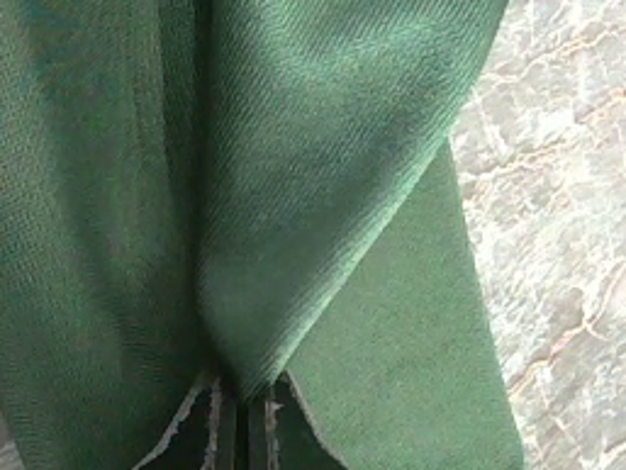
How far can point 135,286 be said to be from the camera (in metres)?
0.128

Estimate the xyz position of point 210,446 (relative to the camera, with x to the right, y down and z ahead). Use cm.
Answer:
(-1.2, 2.5, 11.1)

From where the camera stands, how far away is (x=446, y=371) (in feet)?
0.556

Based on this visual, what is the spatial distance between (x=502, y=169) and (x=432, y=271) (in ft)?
0.116

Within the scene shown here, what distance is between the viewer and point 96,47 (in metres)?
0.117

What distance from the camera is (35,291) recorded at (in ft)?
0.383

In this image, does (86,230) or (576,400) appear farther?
(576,400)

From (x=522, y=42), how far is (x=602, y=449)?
11.2 cm

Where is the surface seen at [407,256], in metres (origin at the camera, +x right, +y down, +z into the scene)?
(0.015, 0.004, 0.159)

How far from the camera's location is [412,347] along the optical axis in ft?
0.536

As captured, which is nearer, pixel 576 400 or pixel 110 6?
pixel 110 6

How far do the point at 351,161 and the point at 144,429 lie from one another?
0.156ft

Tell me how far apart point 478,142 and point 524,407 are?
0.066 m

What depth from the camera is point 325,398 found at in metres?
0.154

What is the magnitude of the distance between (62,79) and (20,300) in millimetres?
28

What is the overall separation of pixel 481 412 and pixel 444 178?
44mm

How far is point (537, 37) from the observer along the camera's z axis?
186 mm

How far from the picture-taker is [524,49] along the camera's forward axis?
18.5 centimetres

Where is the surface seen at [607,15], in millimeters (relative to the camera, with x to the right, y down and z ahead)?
(59, -44, 199)

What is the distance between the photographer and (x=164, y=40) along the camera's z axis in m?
0.124
